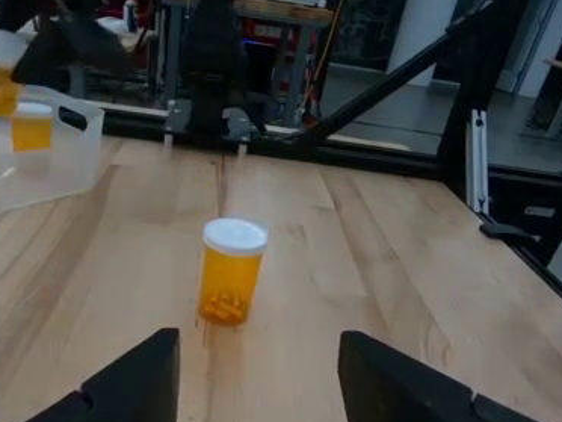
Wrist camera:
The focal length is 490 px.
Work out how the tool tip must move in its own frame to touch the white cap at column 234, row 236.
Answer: 0.003 m left, 0.035 m down, 0.225 m forward
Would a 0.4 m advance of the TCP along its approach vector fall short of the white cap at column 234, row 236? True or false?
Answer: false
